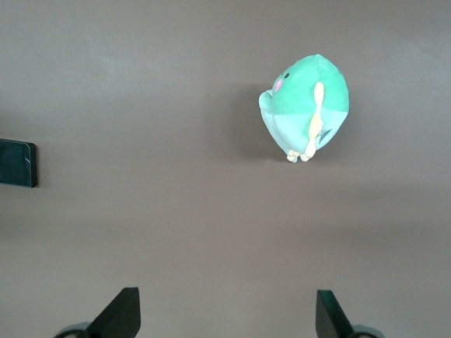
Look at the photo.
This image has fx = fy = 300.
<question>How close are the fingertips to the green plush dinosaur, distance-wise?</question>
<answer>0.277 m</answer>
